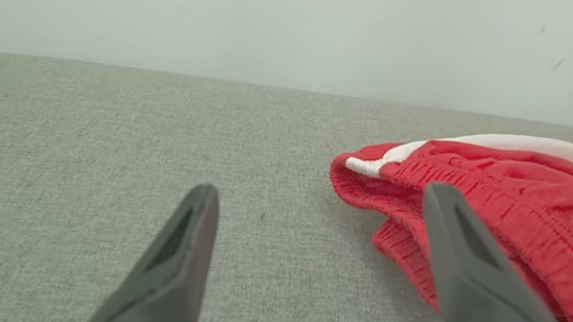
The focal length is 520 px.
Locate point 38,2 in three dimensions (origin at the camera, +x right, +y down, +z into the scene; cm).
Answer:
(-23.1, -14.8, 49.3)

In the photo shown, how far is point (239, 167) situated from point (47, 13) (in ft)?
1.138

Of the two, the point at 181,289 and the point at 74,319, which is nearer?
the point at 181,289

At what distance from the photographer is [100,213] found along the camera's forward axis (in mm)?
214

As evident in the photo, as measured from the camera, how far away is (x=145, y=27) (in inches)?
19.78

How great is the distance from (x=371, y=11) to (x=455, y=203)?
0.433m

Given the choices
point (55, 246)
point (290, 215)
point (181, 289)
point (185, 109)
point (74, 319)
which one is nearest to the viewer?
point (181, 289)

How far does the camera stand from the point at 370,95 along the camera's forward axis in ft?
1.755

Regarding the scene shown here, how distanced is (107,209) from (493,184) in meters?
0.155

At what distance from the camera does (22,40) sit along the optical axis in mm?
511

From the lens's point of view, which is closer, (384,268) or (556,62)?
(384,268)

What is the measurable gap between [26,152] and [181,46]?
28.4 cm

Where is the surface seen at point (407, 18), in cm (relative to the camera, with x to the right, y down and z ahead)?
(11.9, -13.9, 49.7)

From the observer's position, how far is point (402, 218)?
0.196 meters

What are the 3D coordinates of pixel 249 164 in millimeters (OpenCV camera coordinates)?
(-18, 2, 258)

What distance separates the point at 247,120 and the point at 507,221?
0.170 m

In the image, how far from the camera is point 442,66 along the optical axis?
52.0 cm

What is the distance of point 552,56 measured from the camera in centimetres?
51.4

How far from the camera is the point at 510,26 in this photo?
50.0 cm

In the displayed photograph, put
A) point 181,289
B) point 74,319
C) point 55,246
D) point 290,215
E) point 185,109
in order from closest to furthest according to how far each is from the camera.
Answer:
point 181,289 → point 74,319 → point 55,246 → point 290,215 → point 185,109

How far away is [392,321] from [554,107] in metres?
0.456

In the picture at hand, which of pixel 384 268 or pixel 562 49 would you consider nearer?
pixel 384 268

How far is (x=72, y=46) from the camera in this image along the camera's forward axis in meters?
0.513
